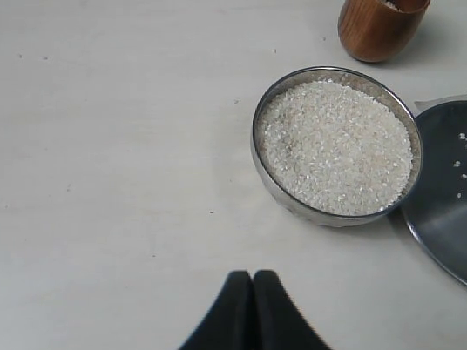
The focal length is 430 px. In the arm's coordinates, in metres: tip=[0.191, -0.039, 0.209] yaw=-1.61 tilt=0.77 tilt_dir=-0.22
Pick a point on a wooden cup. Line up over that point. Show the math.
Wooden cup: at (375, 30)
Going straight down, the gripper lands at: (195, 343)
Gap right in the picture ≈ 0.150 m
Gap up in the picture ≈ 0.278 m
Picture right, in the arm's axes = (cos(yaw), sin(yaw)) = (cos(-1.61), sin(-1.61)) = (-0.039, -0.999)
Picture up, in the arm's axes = (-sin(yaw), cos(yaw)) = (0.999, -0.039)
Move = gap right × picture right + gap up × picture up = 0.150 × (-0.039, -0.999) + 0.278 × (0.999, -0.039) = (0.272, -0.161) m
Goal = tip + move = (0.191, -0.039) + (0.272, -0.161) = (0.463, -0.200) m
Length of the move = √(0.272² + (-0.161)²) = 0.316 m
Already lined up (within 0.02 m)? 0.316 ≥ 0.02, so no
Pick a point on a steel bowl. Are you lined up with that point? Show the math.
Steel bowl: at (348, 77)
Going straight down, the gripper lands at: (195, 343)
Gap right in the picture ≈ 0.116 m
Gap up in the picture ≈ 0.214 m
Picture right, in the arm's axes = (cos(yaw), sin(yaw)) = (cos(-1.61), sin(-1.61)) = (-0.039, -0.999)
Picture up, in the arm's axes = (-sin(yaw), cos(yaw)) = (0.999, -0.039)
Move = gap right × picture right + gap up × picture up = 0.116 × (-0.039, -0.999) + 0.214 × (0.999, -0.039) = (0.209, -0.124) m
Goal = tip + move = (0.191, -0.039) + (0.209, -0.124) = (0.400, -0.163) m
Length of the move = √(0.209² + (-0.124)²) = 0.243 m
Lined up (within 0.02 m)? 0.243 ≥ 0.02, so no
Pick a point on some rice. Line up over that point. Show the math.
Rice: at (336, 148)
Going straight down, the gripper lands at: (195, 343)
Gap right in the picture ≈ 0.105 m
Gap up in the picture ≈ 0.151 m
Picture right, in the arm's axes = (cos(yaw), sin(yaw)) = (cos(-1.61), sin(-1.61)) = (-0.039, -0.999)
Picture up, in the arm's axes = (-sin(yaw), cos(yaw)) = (0.999, -0.039)
Move = gap right × picture right + gap up × picture up = 0.105 × (-0.039, -0.999) + 0.151 × (0.999, -0.039) = (0.147, -0.111) m
Goal = tip + move = (0.191, -0.039) + (0.147, -0.111) = (0.338, -0.150) m
Length of the move = √(0.147² + (-0.111)²) = 0.184 m
Already lined up (within 0.02 m)? 0.184 ≥ 0.02, so no
